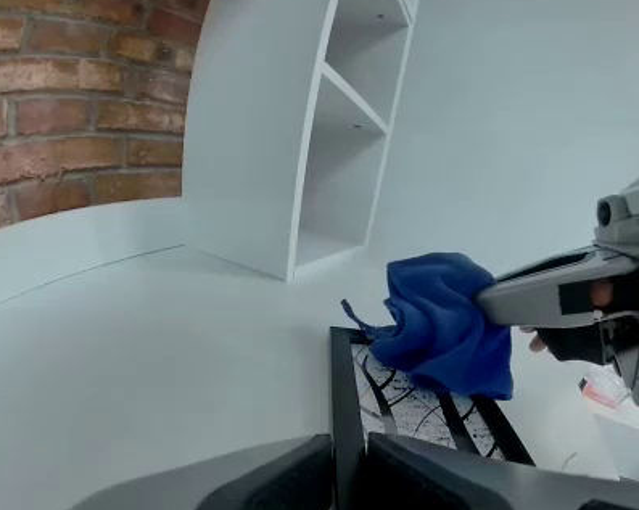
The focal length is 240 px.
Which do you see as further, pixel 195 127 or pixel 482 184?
pixel 482 184

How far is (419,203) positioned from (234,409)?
0.502m

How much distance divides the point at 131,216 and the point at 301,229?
353 millimetres

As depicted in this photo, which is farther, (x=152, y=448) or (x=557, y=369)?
(x=557, y=369)

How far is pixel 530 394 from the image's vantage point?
0.136 m

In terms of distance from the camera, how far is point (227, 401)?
12.2 cm

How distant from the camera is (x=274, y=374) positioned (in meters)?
0.150

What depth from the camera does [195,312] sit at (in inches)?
8.27

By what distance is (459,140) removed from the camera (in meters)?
0.445

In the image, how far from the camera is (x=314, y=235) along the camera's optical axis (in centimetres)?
53.2

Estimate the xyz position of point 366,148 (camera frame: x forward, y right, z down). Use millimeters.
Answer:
(489, 90, -219)

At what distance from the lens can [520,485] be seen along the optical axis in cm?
3.4

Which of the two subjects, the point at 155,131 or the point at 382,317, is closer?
the point at 382,317

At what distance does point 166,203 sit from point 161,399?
1.090 ft

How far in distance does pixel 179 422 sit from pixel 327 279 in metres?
0.252

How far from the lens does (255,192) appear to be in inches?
11.95

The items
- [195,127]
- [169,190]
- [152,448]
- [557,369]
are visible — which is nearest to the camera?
[152,448]

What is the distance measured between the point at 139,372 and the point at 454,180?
0.566 meters

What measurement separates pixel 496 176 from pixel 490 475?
546mm

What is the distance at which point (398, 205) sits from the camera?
0.515 meters

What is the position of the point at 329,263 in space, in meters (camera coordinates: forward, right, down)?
(0.390, 0.015, 0.012)

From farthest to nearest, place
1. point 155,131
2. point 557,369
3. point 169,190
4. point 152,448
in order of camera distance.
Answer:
point 169,190 > point 155,131 > point 557,369 > point 152,448

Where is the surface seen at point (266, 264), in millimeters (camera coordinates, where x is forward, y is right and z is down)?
(315, -68, 11)
